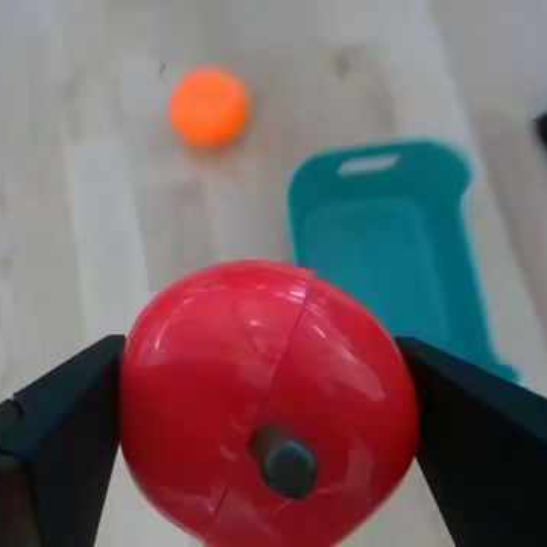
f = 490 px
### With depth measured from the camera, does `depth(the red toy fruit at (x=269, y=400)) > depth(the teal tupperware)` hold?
No

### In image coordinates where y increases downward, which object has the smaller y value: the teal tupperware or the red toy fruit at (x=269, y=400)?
The teal tupperware

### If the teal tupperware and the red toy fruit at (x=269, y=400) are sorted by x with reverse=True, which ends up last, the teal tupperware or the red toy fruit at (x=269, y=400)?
The red toy fruit

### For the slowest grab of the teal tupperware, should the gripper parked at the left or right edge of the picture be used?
Left

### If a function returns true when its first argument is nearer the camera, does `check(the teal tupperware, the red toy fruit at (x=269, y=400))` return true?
No

